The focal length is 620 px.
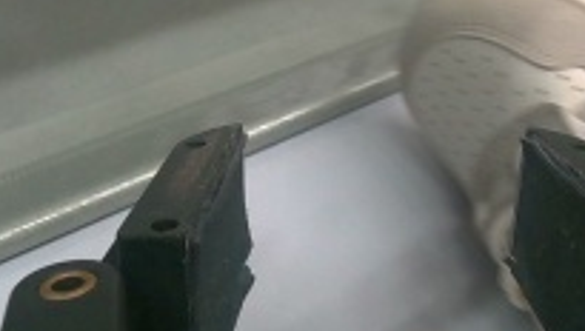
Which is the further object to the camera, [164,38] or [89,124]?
[164,38]

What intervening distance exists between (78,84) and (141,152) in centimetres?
4.3

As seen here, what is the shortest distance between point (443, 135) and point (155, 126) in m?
0.10

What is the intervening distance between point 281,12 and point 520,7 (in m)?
0.13

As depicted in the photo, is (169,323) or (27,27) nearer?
(169,323)

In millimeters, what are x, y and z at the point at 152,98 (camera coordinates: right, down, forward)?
(-49, -24, 223)

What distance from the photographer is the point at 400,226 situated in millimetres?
196

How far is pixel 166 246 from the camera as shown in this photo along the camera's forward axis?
0.241 ft

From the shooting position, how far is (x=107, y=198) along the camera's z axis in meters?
0.19

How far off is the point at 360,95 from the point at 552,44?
0.09 metres

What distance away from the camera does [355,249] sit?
189 millimetres

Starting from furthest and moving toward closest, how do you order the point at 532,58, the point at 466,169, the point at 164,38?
the point at 164,38 → the point at 466,169 → the point at 532,58

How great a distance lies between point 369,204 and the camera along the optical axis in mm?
201

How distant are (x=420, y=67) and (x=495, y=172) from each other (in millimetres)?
39

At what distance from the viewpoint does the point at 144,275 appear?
75 millimetres

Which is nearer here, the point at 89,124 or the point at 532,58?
the point at 532,58

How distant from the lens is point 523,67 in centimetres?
15.3

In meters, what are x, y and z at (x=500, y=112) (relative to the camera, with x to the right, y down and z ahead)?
(0.056, -0.014, 0.162)

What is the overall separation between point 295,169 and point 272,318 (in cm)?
5.5

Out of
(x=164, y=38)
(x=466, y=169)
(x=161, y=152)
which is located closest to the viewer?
(x=466, y=169)

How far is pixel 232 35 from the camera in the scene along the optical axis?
25.0 centimetres

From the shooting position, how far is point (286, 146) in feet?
0.71

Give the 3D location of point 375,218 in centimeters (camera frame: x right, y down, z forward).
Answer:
(2.7, 1.7, 19.8)
